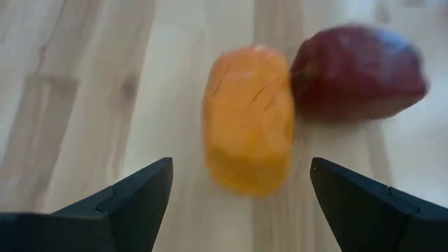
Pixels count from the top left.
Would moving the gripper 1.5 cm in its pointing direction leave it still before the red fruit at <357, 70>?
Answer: Yep.
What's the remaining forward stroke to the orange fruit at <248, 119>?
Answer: Approx. 1.7 cm.
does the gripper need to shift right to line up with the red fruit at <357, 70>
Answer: Yep.
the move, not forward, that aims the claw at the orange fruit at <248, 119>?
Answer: Right: 0.2 cm / up: 1.9 cm.
